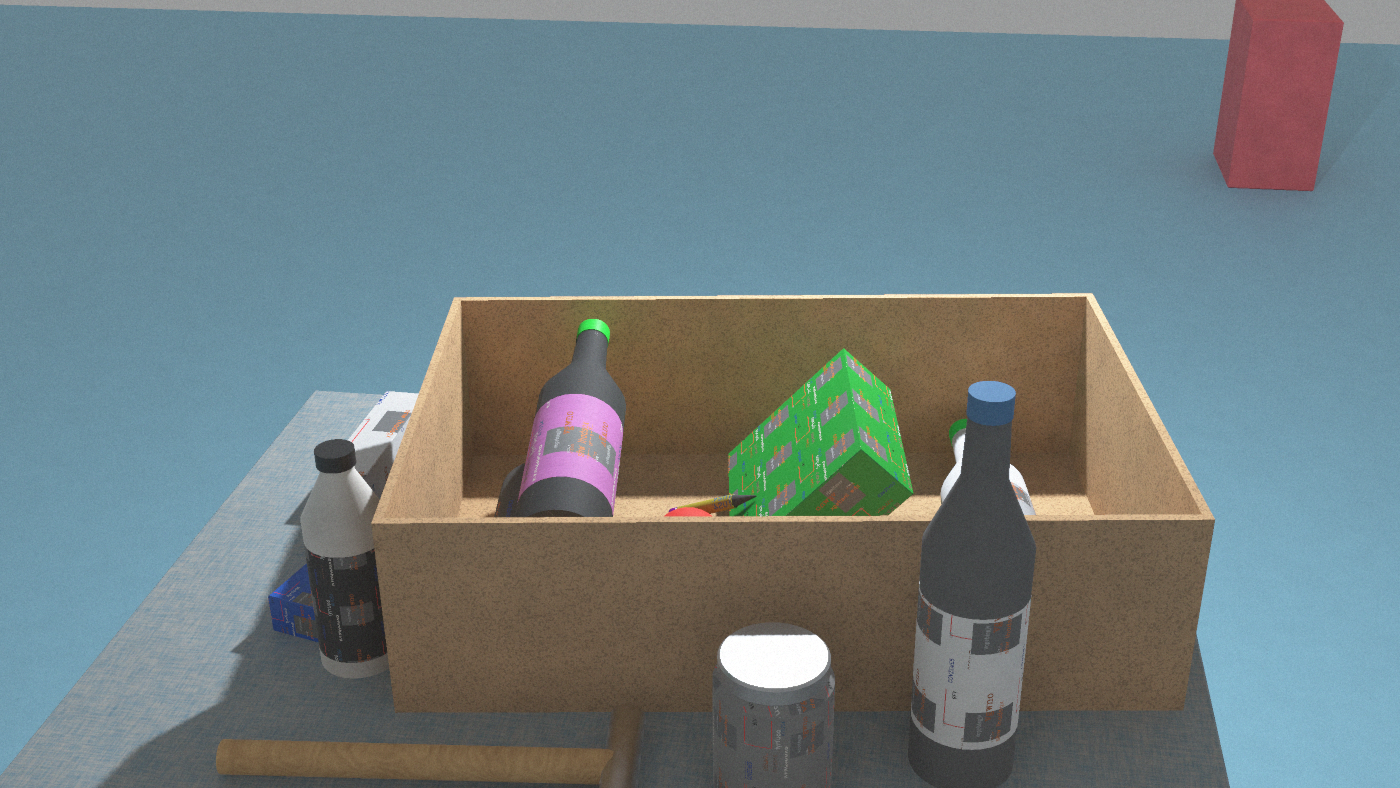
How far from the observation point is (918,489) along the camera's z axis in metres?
1.466

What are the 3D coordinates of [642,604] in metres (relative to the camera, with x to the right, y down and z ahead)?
(-0.042, 0.154, 1.137)

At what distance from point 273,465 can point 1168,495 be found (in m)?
0.847

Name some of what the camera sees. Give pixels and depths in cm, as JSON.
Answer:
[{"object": "box", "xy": [825, 450], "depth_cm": 128.1}]

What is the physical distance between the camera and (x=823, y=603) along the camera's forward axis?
1136 millimetres

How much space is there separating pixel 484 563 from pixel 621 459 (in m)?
0.412

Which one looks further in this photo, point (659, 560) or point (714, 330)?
point (714, 330)

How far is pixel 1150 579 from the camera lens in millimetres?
1124

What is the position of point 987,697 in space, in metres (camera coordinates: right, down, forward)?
(0.196, 0.207, 1.060)

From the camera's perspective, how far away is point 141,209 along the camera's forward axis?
4.091 metres

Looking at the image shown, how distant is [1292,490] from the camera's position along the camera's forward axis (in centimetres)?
276.2

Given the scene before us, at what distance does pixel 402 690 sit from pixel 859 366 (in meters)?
0.494

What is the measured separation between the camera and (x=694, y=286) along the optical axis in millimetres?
3601

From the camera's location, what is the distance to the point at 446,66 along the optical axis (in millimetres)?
5306

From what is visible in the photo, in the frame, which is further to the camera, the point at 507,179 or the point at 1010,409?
the point at 507,179

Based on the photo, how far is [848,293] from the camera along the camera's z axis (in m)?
3.556

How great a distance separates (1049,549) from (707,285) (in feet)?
8.299

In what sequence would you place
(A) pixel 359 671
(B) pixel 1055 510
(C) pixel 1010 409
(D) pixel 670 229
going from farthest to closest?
(D) pixel 670 229 → (B) pixel 1055 510 → (A) pixel 359 671 → (C) pixel 1010 409
